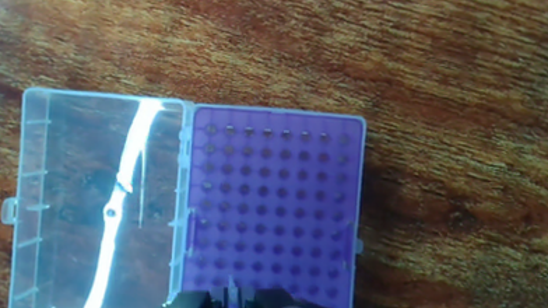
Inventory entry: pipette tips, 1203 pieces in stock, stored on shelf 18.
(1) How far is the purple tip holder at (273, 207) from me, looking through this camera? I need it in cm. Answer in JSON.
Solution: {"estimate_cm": 29.8}
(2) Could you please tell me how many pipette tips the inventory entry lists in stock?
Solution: The entry lists 1203 pieces in stock.
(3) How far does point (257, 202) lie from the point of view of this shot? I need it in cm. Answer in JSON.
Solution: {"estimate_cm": 29.7}
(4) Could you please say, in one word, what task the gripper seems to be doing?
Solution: Picking
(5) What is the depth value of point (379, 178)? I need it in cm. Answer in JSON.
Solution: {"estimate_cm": 34.4}
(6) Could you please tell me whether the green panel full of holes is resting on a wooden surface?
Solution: The panel full of holes is actually purple, and it does rest on a wooden-looking surface.
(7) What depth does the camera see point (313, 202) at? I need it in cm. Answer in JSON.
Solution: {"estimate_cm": 29.8}
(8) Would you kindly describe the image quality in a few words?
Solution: Slightly blurry, with bright glare
